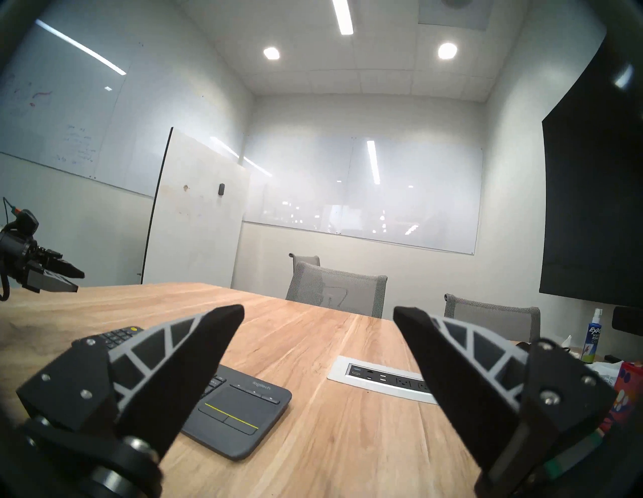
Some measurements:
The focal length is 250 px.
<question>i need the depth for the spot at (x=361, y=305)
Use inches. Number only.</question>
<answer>43.2</answer>
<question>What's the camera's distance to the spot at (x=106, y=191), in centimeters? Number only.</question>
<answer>170.4</answer>
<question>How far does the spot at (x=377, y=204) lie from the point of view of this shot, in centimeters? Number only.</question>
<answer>281.4</answer>
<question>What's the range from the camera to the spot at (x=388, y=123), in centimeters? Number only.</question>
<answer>288.6</answer>
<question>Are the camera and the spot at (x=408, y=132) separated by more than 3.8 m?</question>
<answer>no</answer>
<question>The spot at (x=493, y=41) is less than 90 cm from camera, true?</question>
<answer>no</answer>
